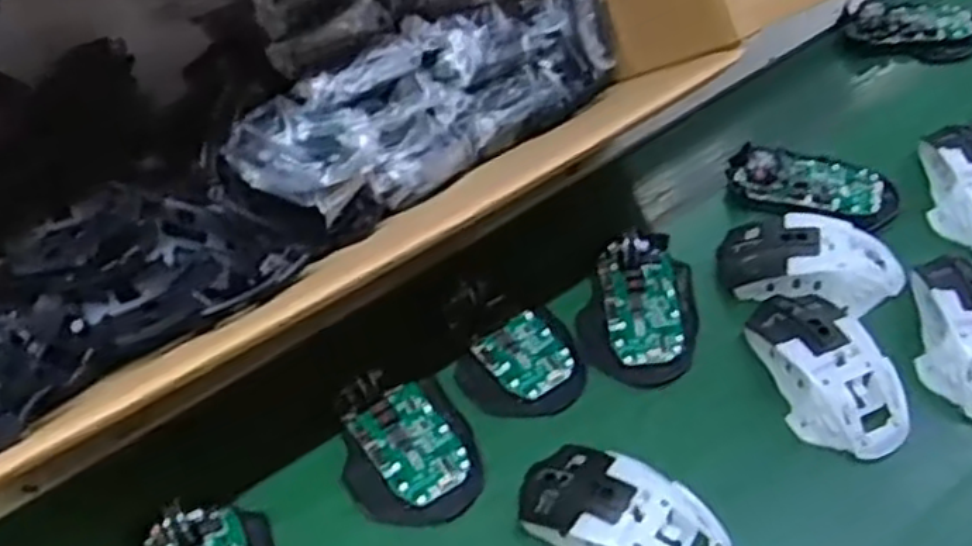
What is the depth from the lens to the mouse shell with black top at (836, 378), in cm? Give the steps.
Opposite edges: (791, 297), (872, 461)
Physical size parallel to the image plane ≈ 10.7 cm
Size in the image = sqrt((872 - 791)^2 + (461 - 297)^2) = 183 px
Focal length ≈ 930 px
Distance from the camera = focal length * physical size / size in the image = 930 * 10.7 / 183 = 54.4 cm
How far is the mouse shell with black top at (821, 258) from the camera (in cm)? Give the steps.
Opposite edges: (717, 248), (906, 275)
Physical size parallel to the image plane ≈ 12.0 cm
Size in the image = sqrt((906 - 717)^2 + (275 - 248)^2) = 191 px
Distance from the camera = focal length * physical size / size in the image = 930 * 12.0 / 191 = 58.4 cm
